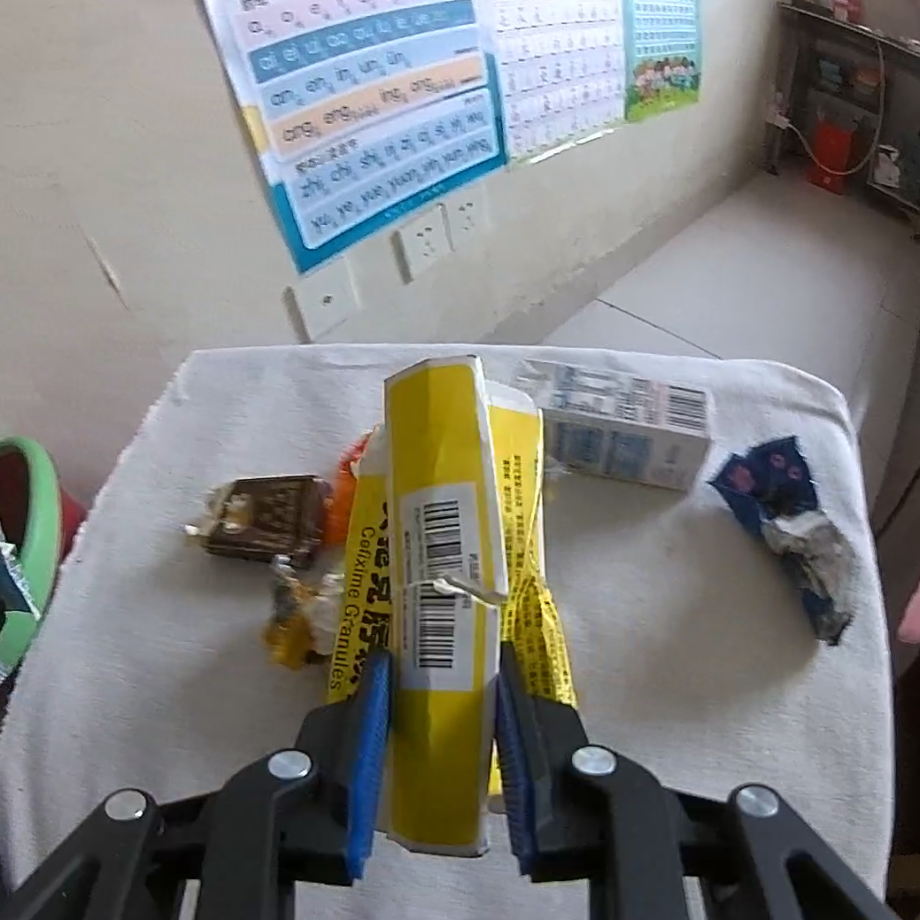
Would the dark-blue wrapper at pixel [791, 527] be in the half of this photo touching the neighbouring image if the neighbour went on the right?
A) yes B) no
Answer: A
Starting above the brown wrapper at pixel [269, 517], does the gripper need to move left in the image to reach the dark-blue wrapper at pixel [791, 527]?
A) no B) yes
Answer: A
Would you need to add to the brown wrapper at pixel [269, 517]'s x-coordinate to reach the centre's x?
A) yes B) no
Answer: A
